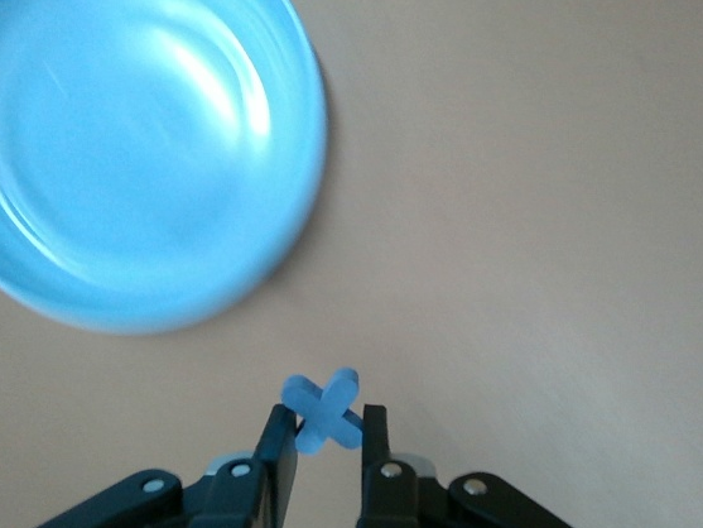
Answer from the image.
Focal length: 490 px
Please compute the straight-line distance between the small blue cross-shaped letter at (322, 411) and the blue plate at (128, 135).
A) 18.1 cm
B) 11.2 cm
A
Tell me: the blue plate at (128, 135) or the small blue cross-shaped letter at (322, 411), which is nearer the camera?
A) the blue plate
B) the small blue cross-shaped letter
B
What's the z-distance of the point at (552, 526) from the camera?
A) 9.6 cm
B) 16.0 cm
A
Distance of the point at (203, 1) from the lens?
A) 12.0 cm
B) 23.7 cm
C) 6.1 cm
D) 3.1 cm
B
